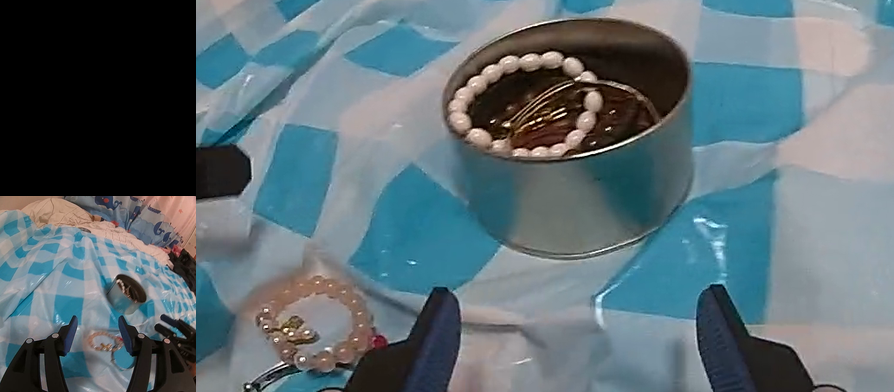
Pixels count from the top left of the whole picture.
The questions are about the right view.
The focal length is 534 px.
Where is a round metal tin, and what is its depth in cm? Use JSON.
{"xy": [576, 203], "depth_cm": 18.1}
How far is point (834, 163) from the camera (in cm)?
16.5
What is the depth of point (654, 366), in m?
0.15
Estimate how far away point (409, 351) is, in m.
0.09
